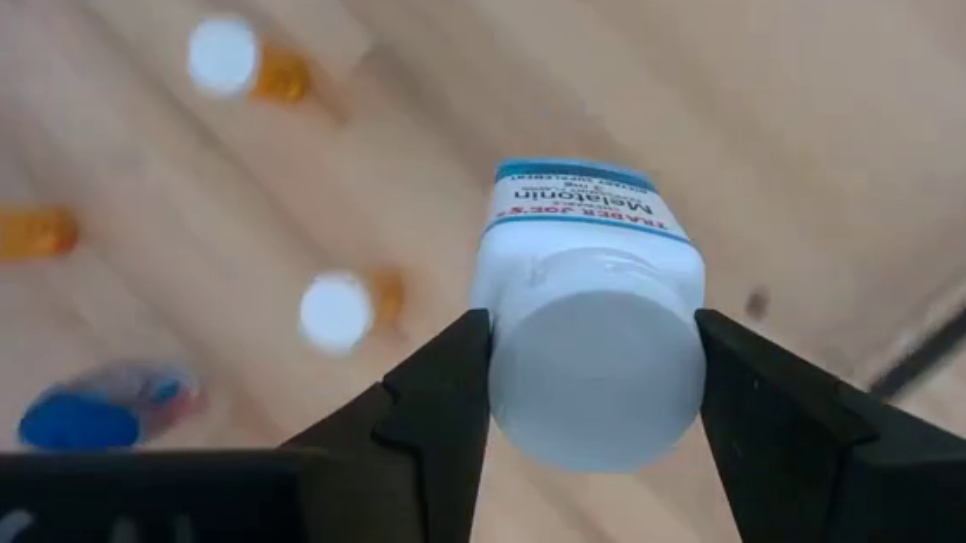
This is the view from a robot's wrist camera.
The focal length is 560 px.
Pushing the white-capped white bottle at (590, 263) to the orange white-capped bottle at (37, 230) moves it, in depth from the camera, farther
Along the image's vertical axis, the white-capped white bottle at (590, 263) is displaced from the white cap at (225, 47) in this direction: down.
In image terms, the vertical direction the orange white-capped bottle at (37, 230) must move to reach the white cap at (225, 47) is up.
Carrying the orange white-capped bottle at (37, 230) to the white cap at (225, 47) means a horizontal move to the right in the frame.
